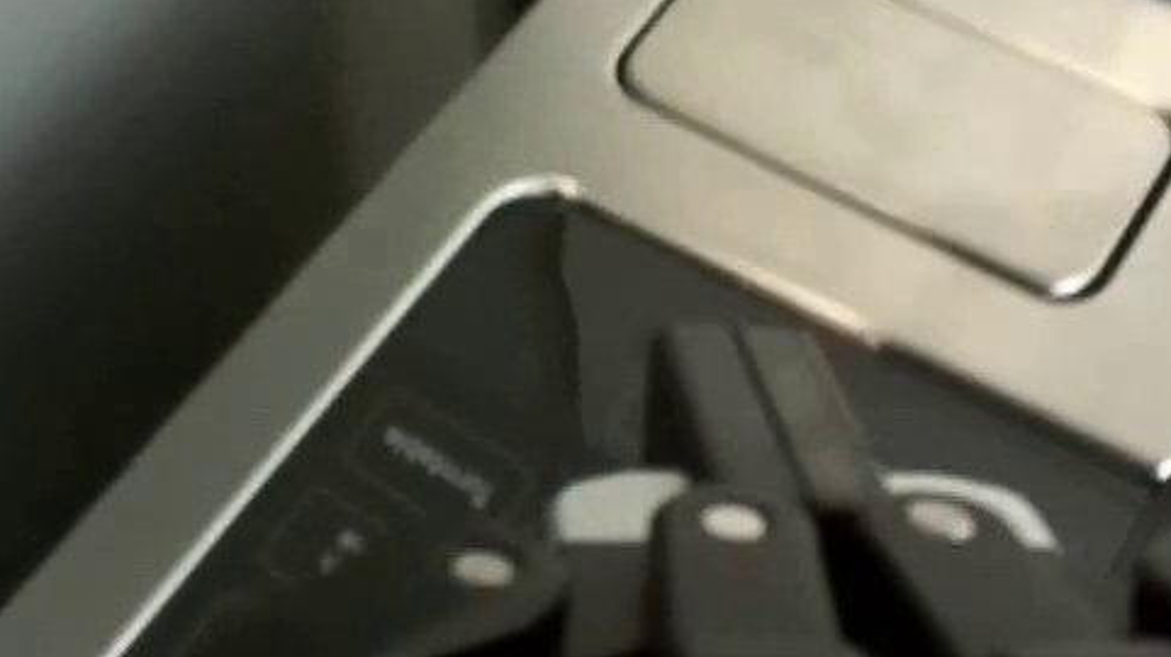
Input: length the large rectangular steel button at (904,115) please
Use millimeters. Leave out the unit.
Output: 63
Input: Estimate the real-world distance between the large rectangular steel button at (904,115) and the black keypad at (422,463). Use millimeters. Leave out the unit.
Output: 74
